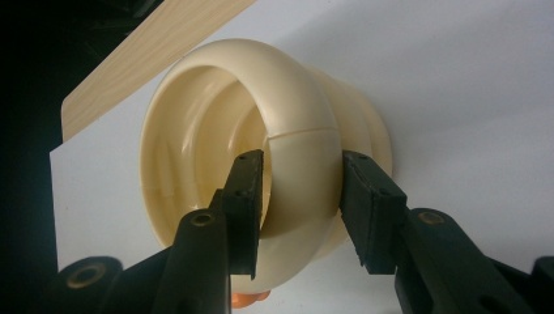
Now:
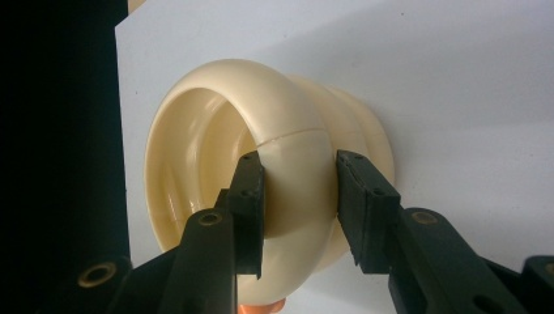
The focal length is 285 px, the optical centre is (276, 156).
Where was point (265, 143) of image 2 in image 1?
moved
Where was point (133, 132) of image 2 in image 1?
[66, 240]
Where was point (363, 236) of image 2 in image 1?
on the gripper
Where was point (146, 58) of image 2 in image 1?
[74, 181]
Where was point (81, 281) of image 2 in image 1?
on the gripper
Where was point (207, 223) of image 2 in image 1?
on the gripper
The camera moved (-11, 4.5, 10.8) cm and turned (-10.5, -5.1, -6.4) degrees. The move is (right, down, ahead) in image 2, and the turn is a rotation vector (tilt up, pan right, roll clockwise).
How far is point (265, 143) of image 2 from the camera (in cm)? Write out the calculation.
Same point in image 1: it moved, so can't triangulate
Depth ≈ 7.8 cm
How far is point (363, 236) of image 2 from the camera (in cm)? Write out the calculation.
Same point in image 1: it moves with the camera, so can't triangulate
Depth ≈ 6.9 cm
